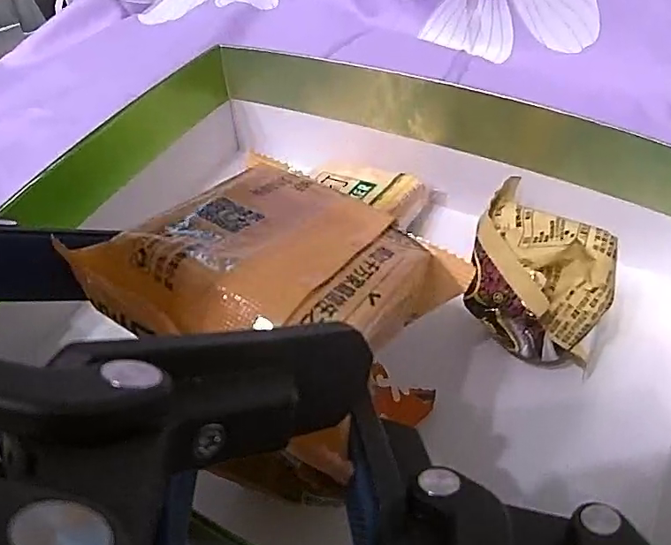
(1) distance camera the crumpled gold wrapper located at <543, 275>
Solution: approximately 187mm
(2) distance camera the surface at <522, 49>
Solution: approximately 408mm
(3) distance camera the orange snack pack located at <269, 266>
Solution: approximately 113mm
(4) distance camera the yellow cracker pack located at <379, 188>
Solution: approximately 250mm
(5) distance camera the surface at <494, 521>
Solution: approximately 68mm
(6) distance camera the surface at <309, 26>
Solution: approximately 432mm
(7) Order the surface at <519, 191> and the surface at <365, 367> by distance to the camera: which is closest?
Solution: the surface at <365, 367>
